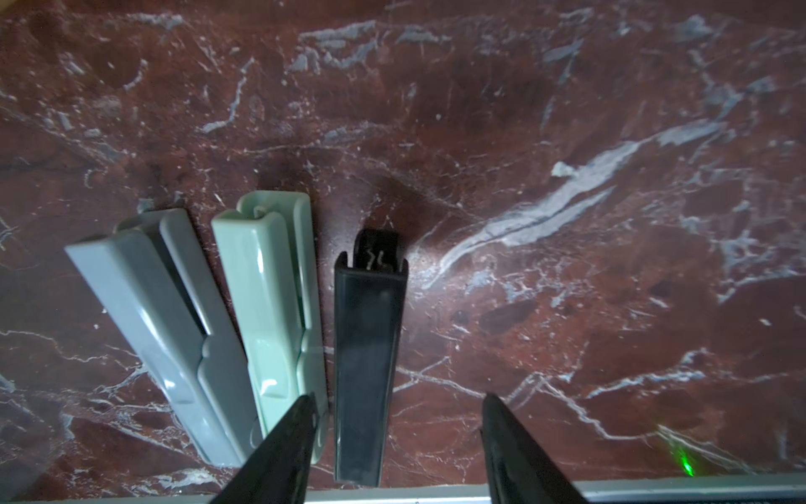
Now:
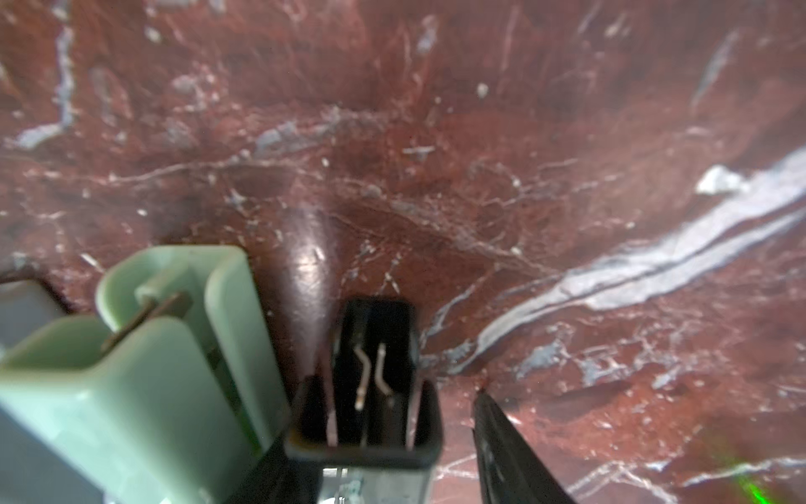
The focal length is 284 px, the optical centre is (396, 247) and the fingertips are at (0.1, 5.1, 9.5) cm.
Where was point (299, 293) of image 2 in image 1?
[335, 225]
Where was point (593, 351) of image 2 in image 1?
[510, 276]
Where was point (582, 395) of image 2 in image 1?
[507, 311]
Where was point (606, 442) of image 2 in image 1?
[528, 353]
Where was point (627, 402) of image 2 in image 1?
[537, 318]
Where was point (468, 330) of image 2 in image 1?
[434, 257]
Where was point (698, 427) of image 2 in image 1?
[586, 342]
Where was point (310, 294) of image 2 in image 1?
[342, 226]
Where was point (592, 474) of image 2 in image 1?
[522, 384]
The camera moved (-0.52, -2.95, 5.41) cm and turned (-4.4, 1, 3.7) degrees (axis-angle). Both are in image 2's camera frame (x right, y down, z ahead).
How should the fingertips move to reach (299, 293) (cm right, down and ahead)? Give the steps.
Same point in image 1: (335, 225)
Lens distortion: small
Without the rotation = (335, 225) rotated by (4.4, -1, -3.7) degrees = (327, 207)
Parallax in y = 207 - 293 = -86 px
Pixels from centre = 207 - 247 = -40 px
Depth = (focal length · move down - pixels from centre · move ahead) / parallax = (284 · (-2.95) - (-40) · 5.41) / (-86) = (-837.8 - (-216.4)) / (-86) = -621.4 / (-86) = 7.2 cm
Right of the camera = (x - centre x) · depth / focal length = (299 - 396) · 7.2 / 284 = -2.5 cm
Down from the camera = (y - centre y) · depth / focal length = (293 - 247) · 7.2 / 284 = 1.2 cm
From the fingertips = (right, down, depth) - fingertips = (-2.5, 1.2, 7.2) - (0.1, 5.1, 9.5) = (-2.6, -3.9, -2.3) cm
Between the fingers? no
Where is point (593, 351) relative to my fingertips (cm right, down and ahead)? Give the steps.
Same point in image 1: (510, 276)
Lens distortion: small
Without the rotation = (510, 276) rotated by (4.4, -1, -3.7) degrees = (505, 247)
Parallax in y = 247 - 351 = -104 px
Pixels from centre = 247 - 247 = 0 px
Depth = (focal length · move down - pixels from centre · move ahead) / parallax = (284 · (-2.95) - 0 · 5.41) / (-104) = (-837.8 - 0) / (-104) = -837.8 / (-104) = 8.1 cm
Right of the camera ≈ 5.6 cm
Down from the camera ≈ 2.8 cm
From the fingertips = (right, down, depth) - fingertips = (5.6, 2.8, 8.1) - (0.1, 5.1, 9.5) = (5.5, -2.3, -1.4) cm
Between the fingers? no
